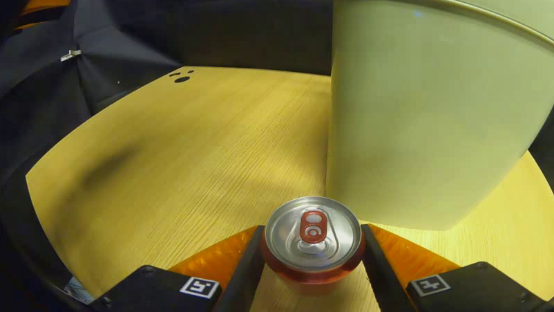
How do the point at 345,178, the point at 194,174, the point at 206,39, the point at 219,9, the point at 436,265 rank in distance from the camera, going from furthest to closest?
the point at 206,39 > the point at 219,9 > the point at 194,174 > the point at 345,178 > the point at 436,265

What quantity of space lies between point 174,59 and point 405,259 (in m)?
0.887

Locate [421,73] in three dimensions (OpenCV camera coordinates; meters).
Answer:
(0.085, -0.055, 0.102)

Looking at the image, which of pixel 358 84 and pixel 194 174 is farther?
pixel 194 174

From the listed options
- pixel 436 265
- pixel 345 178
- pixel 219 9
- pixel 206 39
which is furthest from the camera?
pixel 206 39

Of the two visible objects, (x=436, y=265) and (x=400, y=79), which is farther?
(x=400, y=79)

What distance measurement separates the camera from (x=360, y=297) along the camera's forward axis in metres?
0.155

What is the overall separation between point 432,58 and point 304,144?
0.263m

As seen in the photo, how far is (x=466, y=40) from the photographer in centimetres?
7.1

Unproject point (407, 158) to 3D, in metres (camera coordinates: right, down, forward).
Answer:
(0.101, 0.004, 0.152)

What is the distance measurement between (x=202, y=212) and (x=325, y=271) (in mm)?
194

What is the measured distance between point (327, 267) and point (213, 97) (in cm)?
49.6

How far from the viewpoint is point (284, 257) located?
110 mm

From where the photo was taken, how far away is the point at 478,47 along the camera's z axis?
0.228ft

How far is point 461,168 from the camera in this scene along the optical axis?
0.434 ft

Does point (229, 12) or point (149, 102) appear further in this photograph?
point (149, 102)

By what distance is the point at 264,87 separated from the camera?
528 millimetres

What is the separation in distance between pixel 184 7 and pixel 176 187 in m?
0.577

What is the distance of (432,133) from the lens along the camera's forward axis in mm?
126

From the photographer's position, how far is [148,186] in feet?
0.955

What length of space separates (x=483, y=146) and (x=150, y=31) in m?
0.911

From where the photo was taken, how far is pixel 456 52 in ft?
0.264

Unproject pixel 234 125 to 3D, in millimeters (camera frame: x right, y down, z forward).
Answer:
(-80, -62, 401)
